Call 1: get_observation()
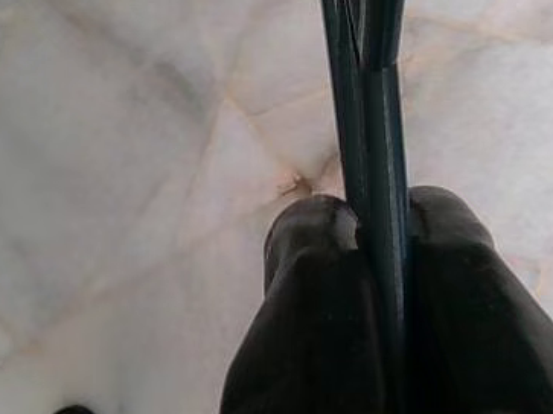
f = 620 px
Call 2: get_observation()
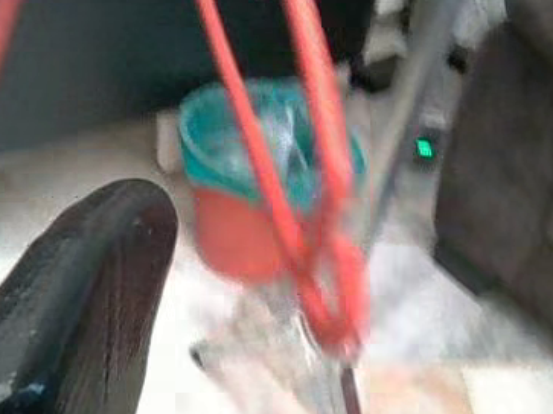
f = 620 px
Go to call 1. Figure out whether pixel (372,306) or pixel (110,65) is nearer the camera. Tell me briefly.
Pixel (372,306), I think.
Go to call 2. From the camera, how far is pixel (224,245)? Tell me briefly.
Around 94.5 centimeters.
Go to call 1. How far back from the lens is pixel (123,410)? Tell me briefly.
Estimated at 65.6 centimeters.
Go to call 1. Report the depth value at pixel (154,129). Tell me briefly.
Roughly 70.1 centimeters.
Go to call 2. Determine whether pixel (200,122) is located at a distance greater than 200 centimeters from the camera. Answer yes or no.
no
